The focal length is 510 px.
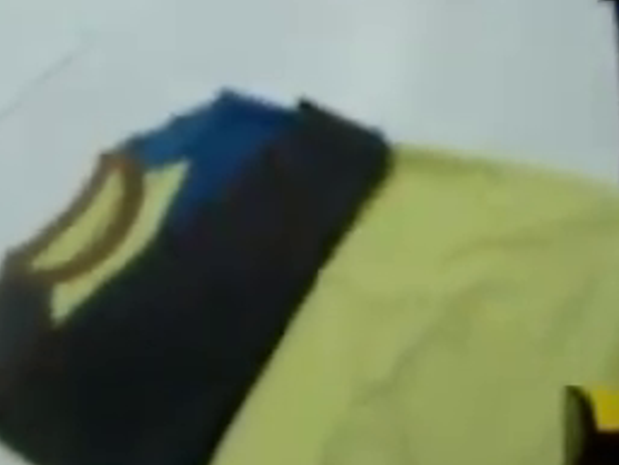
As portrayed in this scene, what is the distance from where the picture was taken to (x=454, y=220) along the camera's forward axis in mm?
344

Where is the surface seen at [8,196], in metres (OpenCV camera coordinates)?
(-0.254, -0.026, 0.381)

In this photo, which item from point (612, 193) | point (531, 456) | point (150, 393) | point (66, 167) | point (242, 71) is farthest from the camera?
point (242, 71)

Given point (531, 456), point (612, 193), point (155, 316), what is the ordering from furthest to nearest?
point (612, 193)
point (155, 316)
point (531, 456)

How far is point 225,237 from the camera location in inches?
13.44

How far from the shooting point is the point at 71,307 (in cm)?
31.3

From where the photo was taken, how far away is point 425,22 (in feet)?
1.64

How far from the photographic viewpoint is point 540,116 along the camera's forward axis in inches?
15.95

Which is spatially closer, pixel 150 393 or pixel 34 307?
pixel 150 393

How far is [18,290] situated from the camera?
1.049ft

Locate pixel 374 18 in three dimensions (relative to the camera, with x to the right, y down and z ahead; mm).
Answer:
(73, -226, 510)

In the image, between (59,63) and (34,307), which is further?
(59,63)

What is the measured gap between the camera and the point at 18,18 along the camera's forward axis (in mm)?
591

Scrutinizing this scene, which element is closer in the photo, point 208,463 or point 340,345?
point 208,463

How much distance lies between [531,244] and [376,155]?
4.98 inches

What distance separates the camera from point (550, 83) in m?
0.43

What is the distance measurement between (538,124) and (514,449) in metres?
0.27

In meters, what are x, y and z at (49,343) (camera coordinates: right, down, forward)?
(-0.166, 0.075, 0.296)

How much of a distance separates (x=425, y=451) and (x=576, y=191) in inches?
8.77

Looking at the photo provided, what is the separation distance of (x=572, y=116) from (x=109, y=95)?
432 mm

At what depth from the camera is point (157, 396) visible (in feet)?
0.89

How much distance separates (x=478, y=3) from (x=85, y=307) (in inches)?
20.02

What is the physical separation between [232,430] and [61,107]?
35.9 cm
